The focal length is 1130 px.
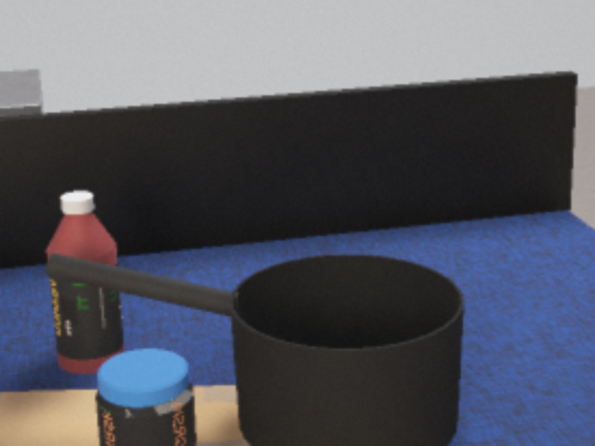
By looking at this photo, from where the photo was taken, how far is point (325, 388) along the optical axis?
35.37 inches

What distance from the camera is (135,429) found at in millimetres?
810

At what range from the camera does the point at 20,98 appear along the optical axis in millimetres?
2625

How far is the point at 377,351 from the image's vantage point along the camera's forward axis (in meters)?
0.886

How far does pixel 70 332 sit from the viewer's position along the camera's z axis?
42.95 inches

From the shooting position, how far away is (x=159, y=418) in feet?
2.656

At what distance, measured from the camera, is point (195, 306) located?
0.991 m

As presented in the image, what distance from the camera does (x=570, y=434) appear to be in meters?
0.984
